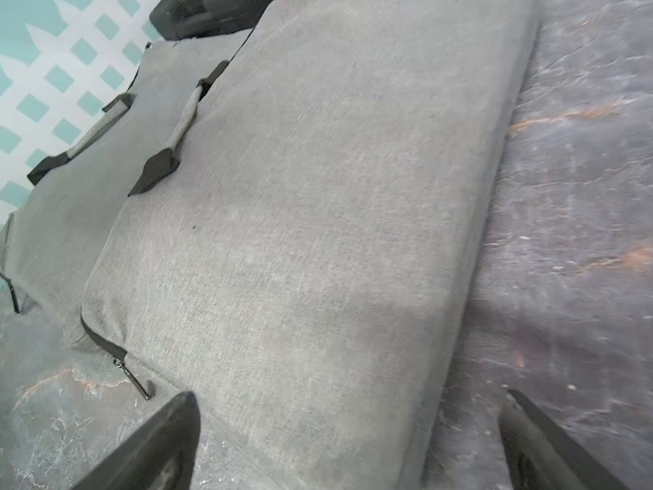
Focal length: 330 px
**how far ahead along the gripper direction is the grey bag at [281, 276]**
11.4 cm.

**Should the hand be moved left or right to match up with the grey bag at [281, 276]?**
Left.

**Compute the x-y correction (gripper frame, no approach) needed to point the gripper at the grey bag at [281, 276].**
Left by 4.6 cm; down by 3.0 cm.

